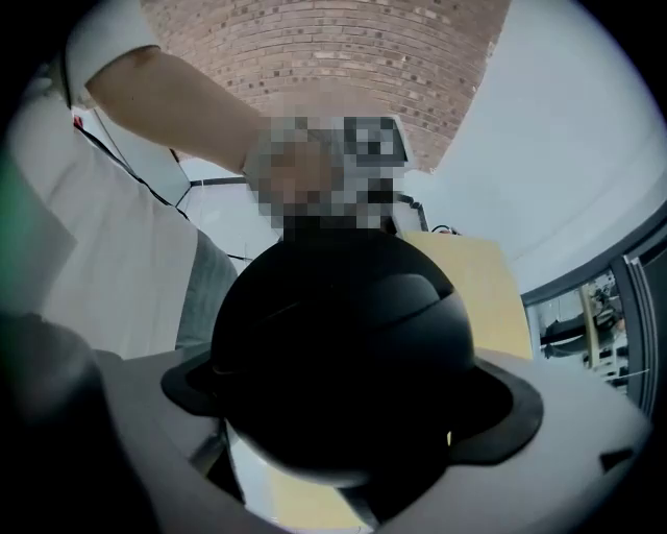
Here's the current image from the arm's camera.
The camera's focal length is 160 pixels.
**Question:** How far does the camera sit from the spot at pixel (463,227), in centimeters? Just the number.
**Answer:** 76.4

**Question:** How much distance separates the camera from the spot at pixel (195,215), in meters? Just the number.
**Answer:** 1.271

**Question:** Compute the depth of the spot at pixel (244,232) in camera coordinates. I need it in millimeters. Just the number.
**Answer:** 1181

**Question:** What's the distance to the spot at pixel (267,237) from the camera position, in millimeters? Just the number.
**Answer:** 1149

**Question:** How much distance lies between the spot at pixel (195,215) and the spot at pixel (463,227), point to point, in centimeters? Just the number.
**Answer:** 225.9

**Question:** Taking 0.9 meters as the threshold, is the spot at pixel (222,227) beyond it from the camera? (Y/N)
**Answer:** Y

